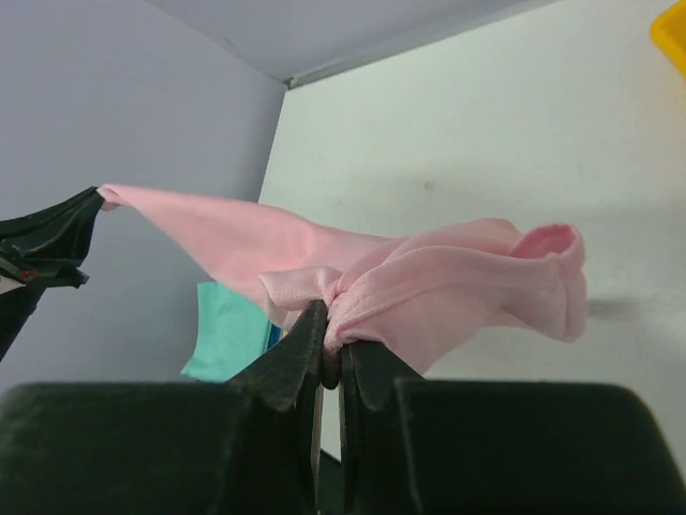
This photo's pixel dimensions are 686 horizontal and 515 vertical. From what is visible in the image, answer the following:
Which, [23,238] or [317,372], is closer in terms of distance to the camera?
[317,372]

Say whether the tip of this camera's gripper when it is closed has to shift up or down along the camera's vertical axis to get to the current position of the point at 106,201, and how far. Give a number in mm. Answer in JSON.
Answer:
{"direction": "up", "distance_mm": 79}

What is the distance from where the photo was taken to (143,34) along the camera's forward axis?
86.8 centimetres

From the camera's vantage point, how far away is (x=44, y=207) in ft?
2.58

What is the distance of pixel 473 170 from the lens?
23.53 inches

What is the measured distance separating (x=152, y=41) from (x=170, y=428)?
1.04m

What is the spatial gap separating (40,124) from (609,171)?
3.008 feet

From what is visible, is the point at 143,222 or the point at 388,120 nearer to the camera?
the point at 388,120

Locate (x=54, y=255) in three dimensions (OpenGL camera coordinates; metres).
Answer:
(-0.297, 0.000, -0.433)

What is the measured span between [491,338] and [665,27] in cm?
37.2

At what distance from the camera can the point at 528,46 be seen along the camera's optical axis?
1.903 ft

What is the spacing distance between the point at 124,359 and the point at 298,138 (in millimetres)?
613

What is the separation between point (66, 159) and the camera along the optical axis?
0.80 meters

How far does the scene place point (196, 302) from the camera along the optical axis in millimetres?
998

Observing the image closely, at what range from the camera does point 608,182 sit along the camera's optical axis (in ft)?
1.53

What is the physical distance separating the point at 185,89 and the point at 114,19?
179mm

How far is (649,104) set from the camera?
0.46m

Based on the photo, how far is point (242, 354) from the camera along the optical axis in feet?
2.57

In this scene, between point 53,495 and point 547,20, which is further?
point 547,20

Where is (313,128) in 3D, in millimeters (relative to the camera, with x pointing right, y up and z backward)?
(-59, 276, -911)

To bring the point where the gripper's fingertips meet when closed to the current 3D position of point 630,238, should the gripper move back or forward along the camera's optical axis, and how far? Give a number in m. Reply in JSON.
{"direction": "forward", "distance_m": 0.289}

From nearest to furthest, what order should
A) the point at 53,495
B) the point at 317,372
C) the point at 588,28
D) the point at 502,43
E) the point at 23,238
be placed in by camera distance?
the point at 53,495, the point at 317,372, the point at 23,238, the point at 588,28, the point at 502,43

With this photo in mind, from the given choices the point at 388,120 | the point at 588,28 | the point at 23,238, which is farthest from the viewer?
the point at 388,120

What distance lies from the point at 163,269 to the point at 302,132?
0.44 metres

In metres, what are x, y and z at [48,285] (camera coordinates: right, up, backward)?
(-0.300, -0.031, -0.429)

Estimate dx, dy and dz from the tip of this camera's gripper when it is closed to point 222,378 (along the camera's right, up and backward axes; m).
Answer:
(-0.220, -0.211, -0.644)

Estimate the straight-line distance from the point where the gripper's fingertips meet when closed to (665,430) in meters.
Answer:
0.40
